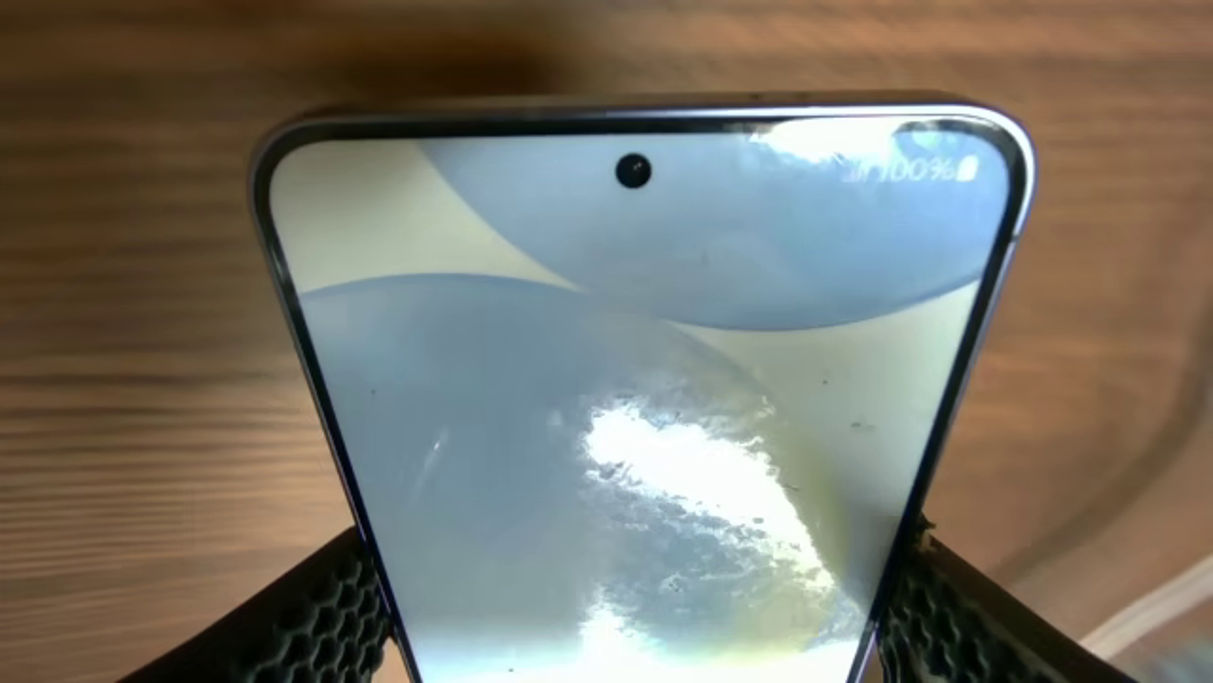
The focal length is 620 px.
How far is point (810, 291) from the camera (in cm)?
6.2
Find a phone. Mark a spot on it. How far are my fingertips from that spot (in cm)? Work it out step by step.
Where the fingertips would meet: at (602, 561), depth ≈ 9.5 cm
Phone: at (637, 304), depth ≈ 6.3 cm
Ahead = object depth - fingertip depth = 6.3 - 9.5 = -3.2 cm
Right of the fingertips ≈ 0.4 cm
Down from the fingertips ≈ -3.8 cm
Total distance = √(ahead² + right² + down²) = √((-3.2)² + 0.4² + (-3.8)²) = 5.0 cm
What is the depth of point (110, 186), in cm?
11.5
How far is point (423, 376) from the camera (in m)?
0.068
